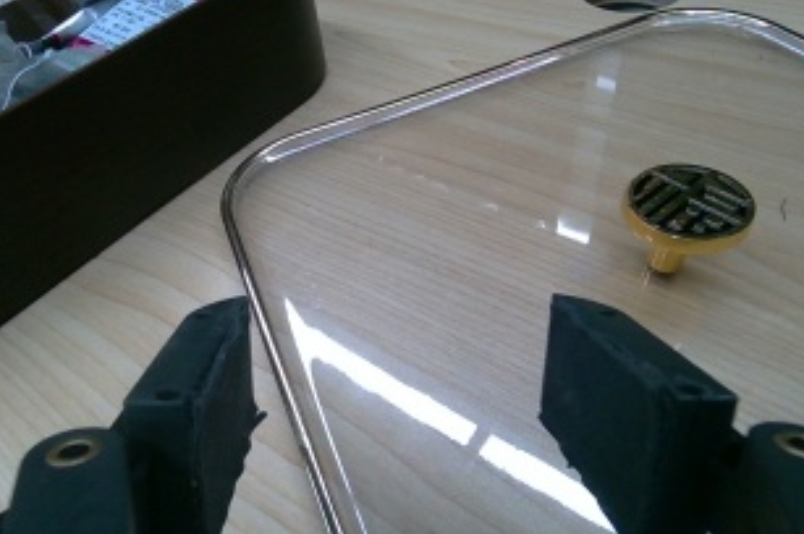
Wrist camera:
How wide does the hand have to open to take the round gold knob at x=687, y=208? (in millimetres) Just the number.
33

Where along the depth axis is the round gold knob at x=687, y=208, counting from the camera? (in millimetres) Just the number.
158

